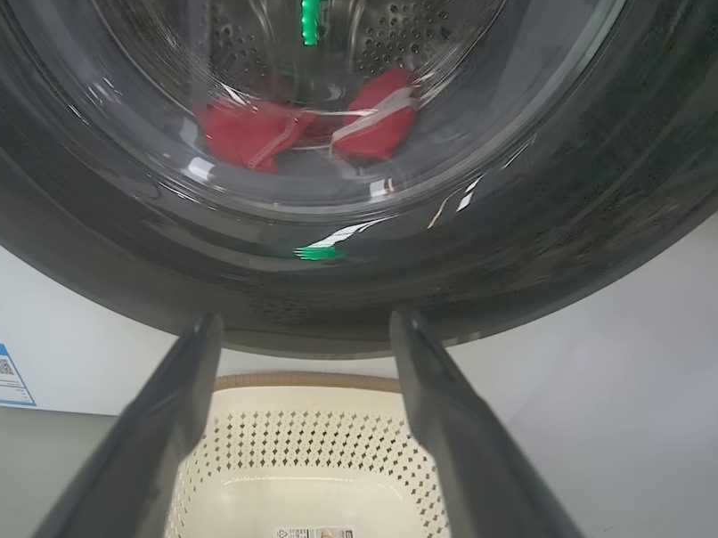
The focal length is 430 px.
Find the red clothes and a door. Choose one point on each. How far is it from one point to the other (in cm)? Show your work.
Red clothes: at (254, 131), depth ≈ 31.2 cm
Door: at (3, 164), depth ≈ 23.7 cm
Offset in the image plane ≈ 13.7 cm
Depth offset = 31.2 - 23.7 = 7.5 cm
Distance = sqrt(offset in the image plane^2 + depth offset^2) = sqrt(13.7^2 + 7.5^2) = 15.6 cm
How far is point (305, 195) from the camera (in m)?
0.30
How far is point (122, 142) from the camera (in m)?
0.28
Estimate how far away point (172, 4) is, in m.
0.27
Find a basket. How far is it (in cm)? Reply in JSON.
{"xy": [306, 381], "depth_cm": 40.3}
